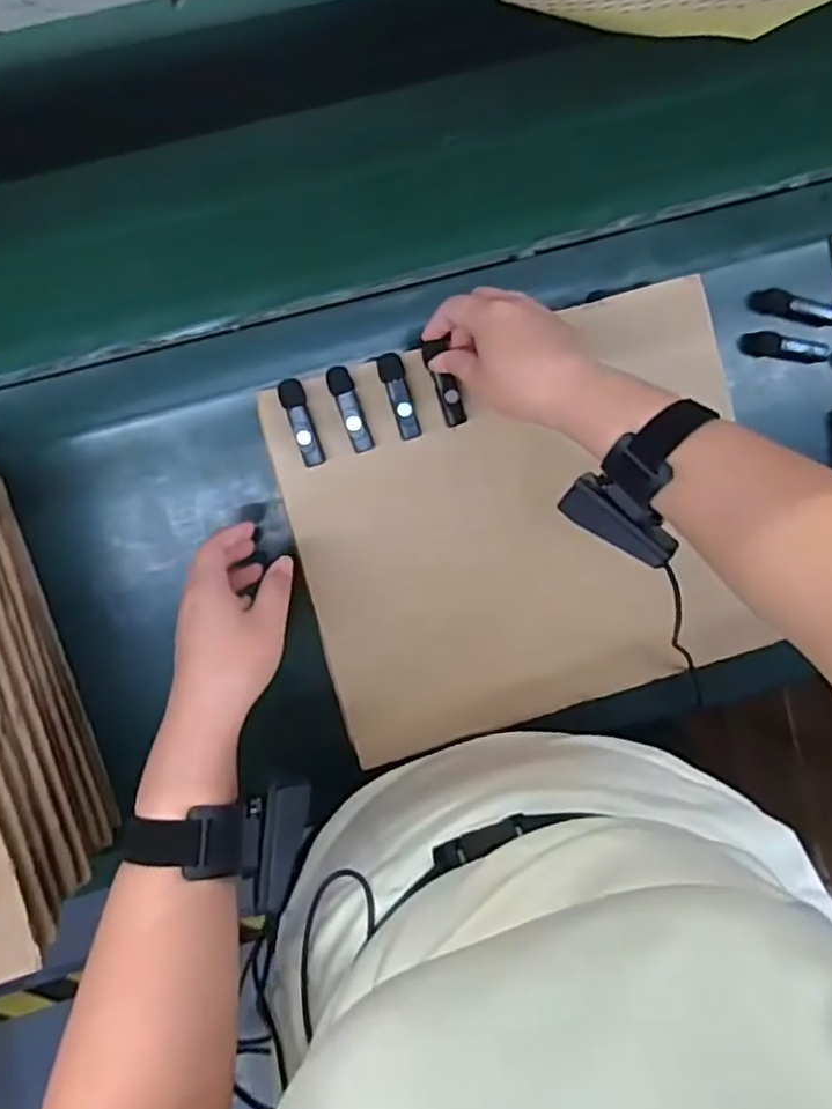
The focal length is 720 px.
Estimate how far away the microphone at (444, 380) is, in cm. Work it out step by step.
Opposite edges: (434, 339), (454, 427)
Real size across the line of sight ≈ 6.7 cm
Size in pixels = √((454 − 434)² + (427 − 339)²) = 90 px
Distance from the camera = focal length × real size / size in pixels = 720 × 6.7 / 90 = 53.6 cm
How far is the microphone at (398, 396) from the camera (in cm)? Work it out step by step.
Opposite edges: (385, 353), (414, 439)
Real size across the line of sight ≈ 6.7 cm
Size in pixels = √((414 − 385)² + (439 − 353)²) = 91 px
Distance from the camera = focal length × real size / size in pixels = 720 × 6.7 / 91 = 53.0 cm
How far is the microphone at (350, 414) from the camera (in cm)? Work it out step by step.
Opposite edges: (334, 366), (368, 450)
Real size across the line of sight ≈ 6.7 cm
Size in pixels = √((368 − 334)² + (450 − 366)²) = 91 px
Distance from the camera = focal length × real size / size in pixels = 720 × 6.7 / 91 = 53.0 cm
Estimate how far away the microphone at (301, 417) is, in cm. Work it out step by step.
Opposite edges: (286, 379), (315, 467)
Real size across the line of sight ≈ 6.7 cm
Size in pixels = √((315 − 286)² + (467 − 379)²) = 93 px
Distance from the camera = focal length × real size / size in pixels = 720 × 6.7 / 93 = 51.9 cm
